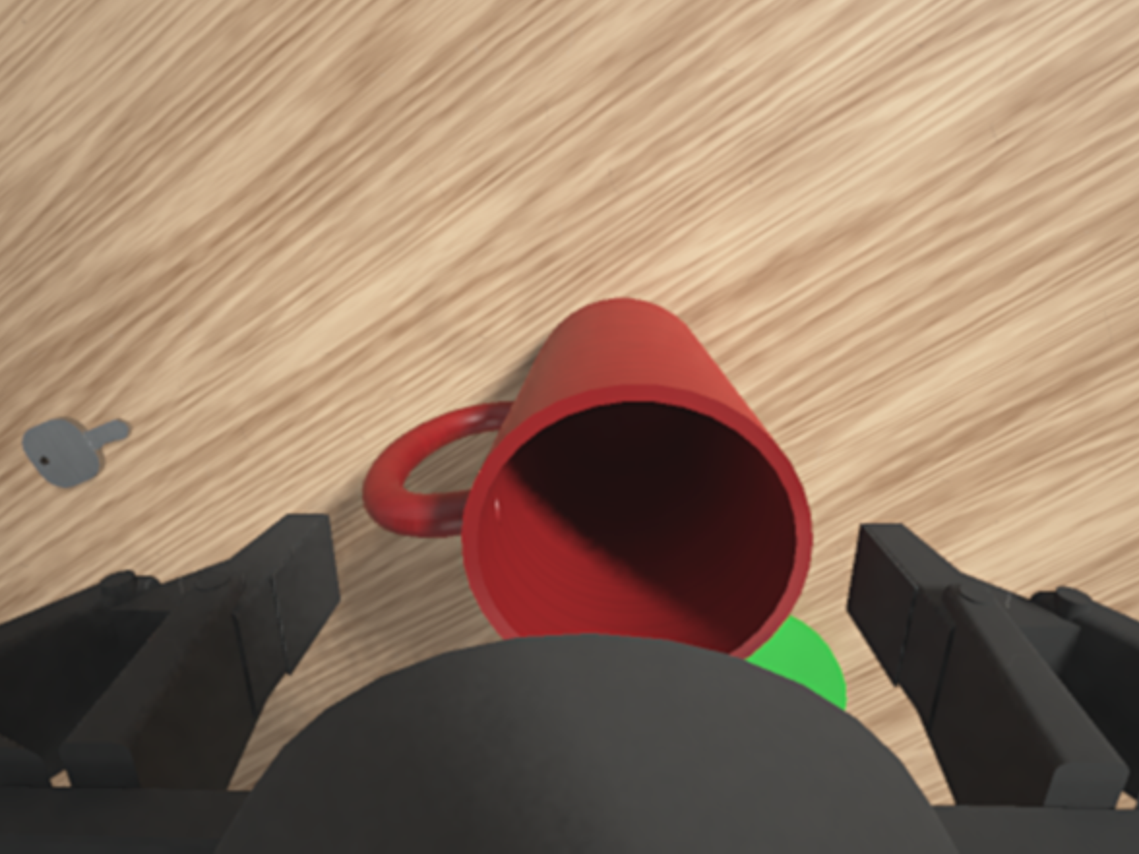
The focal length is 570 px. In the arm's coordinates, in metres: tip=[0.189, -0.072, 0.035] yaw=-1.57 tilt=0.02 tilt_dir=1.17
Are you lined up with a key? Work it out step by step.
Key: pixel (70, 448)
Going straight down, the gripper lands at: (598, 410)
Error right in the image ≈ -0.208 m
Error up in the image ≈ -0.019 m
Image right, in the arm's axes = (cos(yaw), sin(yaw)) = (cos(-1.57), sin(-1.57)) = (0.001, -1.000)
Image up, in the arm's axes = (-sin(yaw), cos(yaw)) = (1.000, 0.001)
Move = error right × image right + error up × image up = -0.208 × (0.001, -1.000) + (-0.019) × (1.000, 0.001) = (-0.019, 0.208) m
Target = tip + move = (0.189, -0.072) + (-0.019, 0.208) = (0.170, 0.136) m
Length of the move = √((-0.019)² + 0.208²) = 0.209 m
Lined up (within 0.02 m)? 0.209 ≥ 0.02, so no
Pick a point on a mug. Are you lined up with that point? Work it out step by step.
Mug: pixel (616, 492)
Going straight down, the gripper lands at: (598, 410)
Error right in the image ≈ 0.007 m
Error up in the image ≈ -0.020 m
Image right, in the arm's axes = (cos(yaw), sin(yaw)) = (cos(-1.57), sin(-1.57)) = (0.001, -1.000)
Image up, in the arm's axes = (-sin(yaw), cos(yaw)) = (1.000, 0.001)
Move = error right × image right + error up × image up = 0.007 × (0.001, -1.000) + (-0.020) × (1.000, 0.001) = (-0.020, -0.007) m
Target = tip + move = (0.189, -0.072) + (-0.020, -0.007) = (0.169, -0.079) m
Length of the move = √((-0.020)² + (-0.007)²) = 0.021 m
Lined up (within 0.02 m)? 0.021 ≥ 0.02, so no
